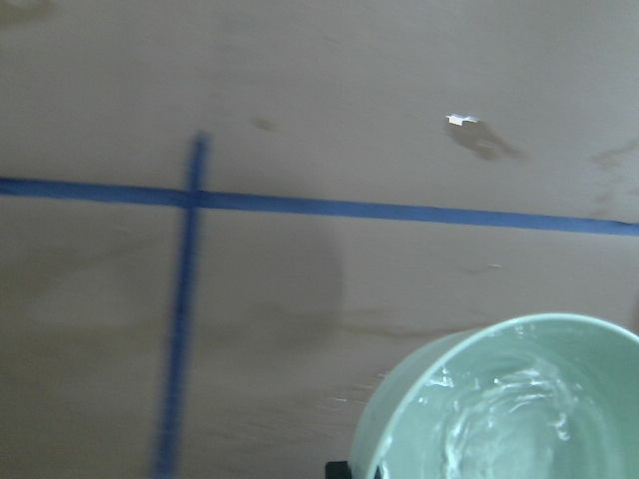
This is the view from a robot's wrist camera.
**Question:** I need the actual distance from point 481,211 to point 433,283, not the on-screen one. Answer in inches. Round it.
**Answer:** Approximately 2 in

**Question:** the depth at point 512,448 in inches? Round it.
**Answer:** Approximately 8 in

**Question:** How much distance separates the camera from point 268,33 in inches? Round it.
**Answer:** Approximately 11 in

